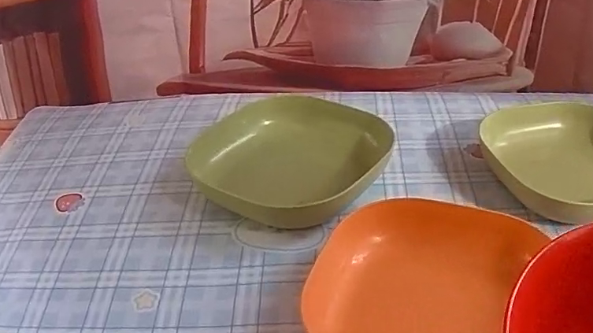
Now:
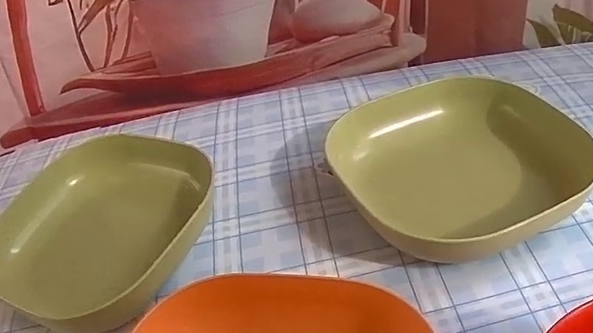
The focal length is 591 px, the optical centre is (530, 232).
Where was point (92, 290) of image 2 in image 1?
[283, 201]
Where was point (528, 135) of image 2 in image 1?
out of view
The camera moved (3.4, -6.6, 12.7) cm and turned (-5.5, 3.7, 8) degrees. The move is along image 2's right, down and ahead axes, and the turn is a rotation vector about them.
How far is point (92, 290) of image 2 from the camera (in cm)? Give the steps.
Match in image 1: (283, 201)
Lens distortion: too large to triangulate
Depth by eye ≈ 26.2 cm
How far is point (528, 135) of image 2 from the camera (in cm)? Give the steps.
Match in image 1: out of view, so can't triangulate
Depth by eye ≈ 38.5 cm
